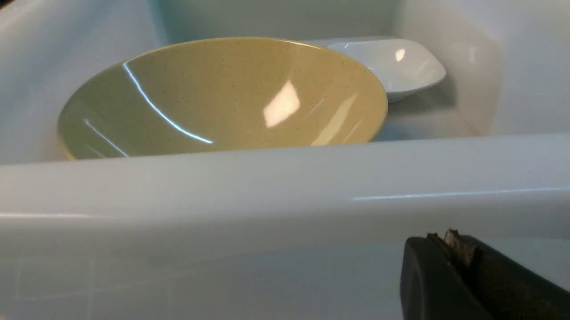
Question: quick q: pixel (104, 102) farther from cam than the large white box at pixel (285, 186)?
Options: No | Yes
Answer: Yes

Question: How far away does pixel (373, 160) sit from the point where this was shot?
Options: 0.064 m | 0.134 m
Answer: 0.134 m

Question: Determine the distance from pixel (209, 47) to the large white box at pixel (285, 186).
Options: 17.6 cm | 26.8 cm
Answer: 26.8 cm

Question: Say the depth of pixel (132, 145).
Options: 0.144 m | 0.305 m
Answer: 0.305 m

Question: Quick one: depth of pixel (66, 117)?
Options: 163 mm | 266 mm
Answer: 266 mm

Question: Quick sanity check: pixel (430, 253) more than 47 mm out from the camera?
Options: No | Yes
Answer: Yes

